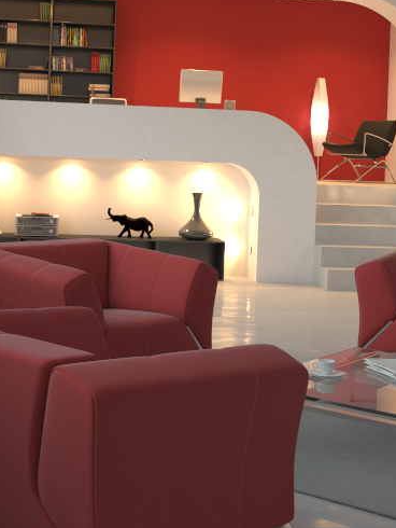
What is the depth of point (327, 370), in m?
4.296
